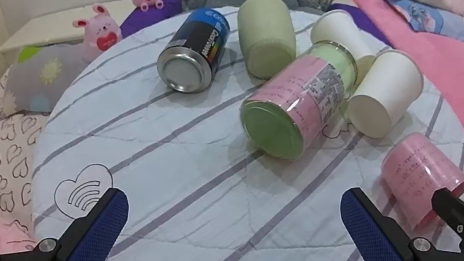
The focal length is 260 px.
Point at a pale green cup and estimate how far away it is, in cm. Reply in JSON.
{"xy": [268, 42], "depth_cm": 27.7}
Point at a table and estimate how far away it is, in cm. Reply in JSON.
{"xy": [197, 259], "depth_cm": 16.3}
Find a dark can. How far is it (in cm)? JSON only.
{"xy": [195, 56], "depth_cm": 25.8}
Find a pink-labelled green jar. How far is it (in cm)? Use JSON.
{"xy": [295, 102], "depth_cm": 19.6}
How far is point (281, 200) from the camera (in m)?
0.20
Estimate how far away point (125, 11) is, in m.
1.09
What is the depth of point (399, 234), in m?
0.07
